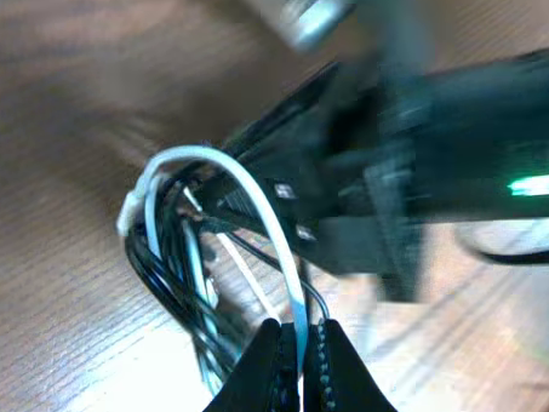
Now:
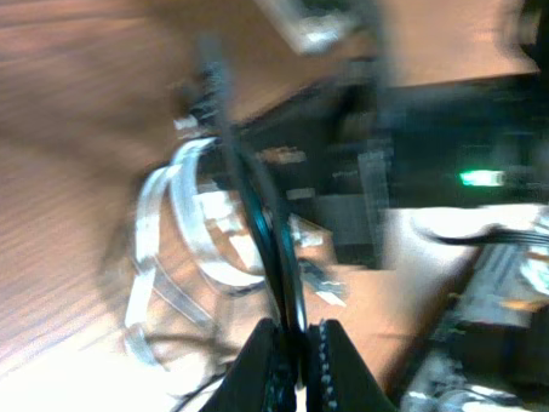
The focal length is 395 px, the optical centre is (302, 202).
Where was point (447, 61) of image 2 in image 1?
out of view
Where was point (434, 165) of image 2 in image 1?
moved
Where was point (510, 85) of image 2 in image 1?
moved
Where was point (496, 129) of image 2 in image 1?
moved
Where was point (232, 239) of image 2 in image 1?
hidden
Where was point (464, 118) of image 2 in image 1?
moved
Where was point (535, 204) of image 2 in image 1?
moved
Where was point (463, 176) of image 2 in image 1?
moved
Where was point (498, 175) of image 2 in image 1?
moved
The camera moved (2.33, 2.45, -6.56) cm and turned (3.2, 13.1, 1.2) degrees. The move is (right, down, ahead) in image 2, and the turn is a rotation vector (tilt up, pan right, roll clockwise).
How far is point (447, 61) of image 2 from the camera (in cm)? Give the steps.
In image 1: out of view, so can't triangulate
Depth ≈ 54.8 cm
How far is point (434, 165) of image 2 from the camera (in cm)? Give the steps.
In image 1: it moved, so can't triangulate
Depth ≈ 16.1 cm
